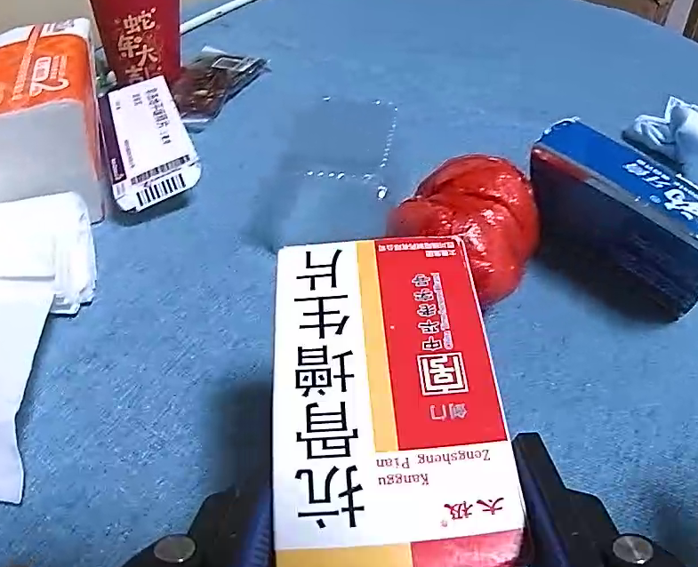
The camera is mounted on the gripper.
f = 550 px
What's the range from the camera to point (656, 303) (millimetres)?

222 millimetres

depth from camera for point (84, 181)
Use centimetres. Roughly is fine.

23 centimetres

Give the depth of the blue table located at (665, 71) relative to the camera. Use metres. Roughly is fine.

0.44 metres

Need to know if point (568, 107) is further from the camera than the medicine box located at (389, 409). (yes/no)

Yes

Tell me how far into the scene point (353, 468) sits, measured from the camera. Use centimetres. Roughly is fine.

10 centimetres

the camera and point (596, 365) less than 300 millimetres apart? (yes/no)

Yes

